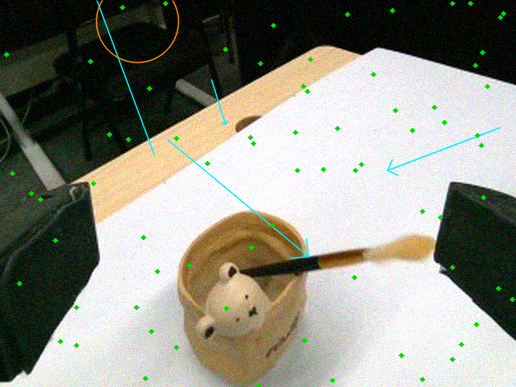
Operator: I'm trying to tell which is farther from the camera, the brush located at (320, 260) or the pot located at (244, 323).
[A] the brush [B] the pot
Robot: A
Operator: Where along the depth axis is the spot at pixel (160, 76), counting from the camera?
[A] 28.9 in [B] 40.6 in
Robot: B
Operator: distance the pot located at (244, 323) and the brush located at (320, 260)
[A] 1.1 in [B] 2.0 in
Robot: B
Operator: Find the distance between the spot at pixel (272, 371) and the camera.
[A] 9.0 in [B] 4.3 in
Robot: A
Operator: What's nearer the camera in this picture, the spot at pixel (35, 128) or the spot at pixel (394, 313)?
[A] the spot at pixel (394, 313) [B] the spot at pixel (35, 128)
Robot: A
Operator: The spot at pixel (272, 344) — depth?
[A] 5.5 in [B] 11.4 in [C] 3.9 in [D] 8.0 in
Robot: D
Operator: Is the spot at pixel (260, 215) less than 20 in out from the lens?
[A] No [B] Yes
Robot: B
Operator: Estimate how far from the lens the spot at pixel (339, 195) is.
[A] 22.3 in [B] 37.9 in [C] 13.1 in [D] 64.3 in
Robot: C
